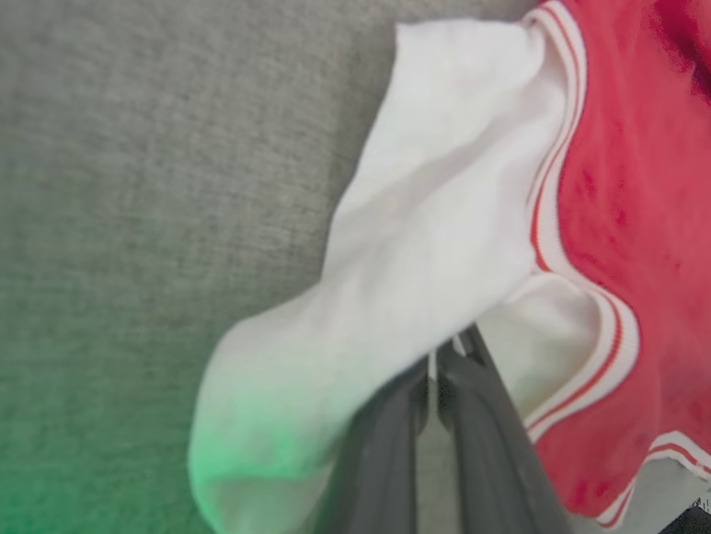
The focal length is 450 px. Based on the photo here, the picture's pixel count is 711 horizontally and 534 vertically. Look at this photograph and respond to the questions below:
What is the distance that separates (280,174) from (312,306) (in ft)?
0.092

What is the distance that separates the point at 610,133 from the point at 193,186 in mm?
148

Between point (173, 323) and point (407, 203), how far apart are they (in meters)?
0.054

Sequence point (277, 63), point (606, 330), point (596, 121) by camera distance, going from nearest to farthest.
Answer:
point (277, 63)
point (606, 330)
point (596, 121)

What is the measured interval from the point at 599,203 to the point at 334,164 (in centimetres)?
10.6

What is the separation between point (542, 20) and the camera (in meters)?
0.129

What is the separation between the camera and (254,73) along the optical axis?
0.094m

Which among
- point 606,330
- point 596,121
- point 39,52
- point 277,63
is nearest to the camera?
point 39,52

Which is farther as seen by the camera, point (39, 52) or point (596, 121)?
point (596, 121)

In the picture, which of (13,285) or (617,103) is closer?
(13,285)

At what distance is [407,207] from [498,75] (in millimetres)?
51

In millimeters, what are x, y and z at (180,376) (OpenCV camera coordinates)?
(-31, 20, 90)

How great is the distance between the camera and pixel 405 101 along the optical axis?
0.109m

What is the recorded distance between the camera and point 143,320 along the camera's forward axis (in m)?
0.086

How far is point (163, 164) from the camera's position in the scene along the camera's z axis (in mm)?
85

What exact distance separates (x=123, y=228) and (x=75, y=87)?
0.024 meters

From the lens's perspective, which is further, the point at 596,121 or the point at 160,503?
the point at 596,121

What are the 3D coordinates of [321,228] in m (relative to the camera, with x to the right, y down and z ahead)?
(-0.007, -0.009, 0.103)

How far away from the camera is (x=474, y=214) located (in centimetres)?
10.7

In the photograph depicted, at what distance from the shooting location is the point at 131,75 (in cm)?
8.2

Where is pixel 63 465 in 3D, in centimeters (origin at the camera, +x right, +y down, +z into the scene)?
(-4.6, 3.2, 8.2)

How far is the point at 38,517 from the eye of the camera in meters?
0.080

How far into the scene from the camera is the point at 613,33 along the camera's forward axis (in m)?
0.161
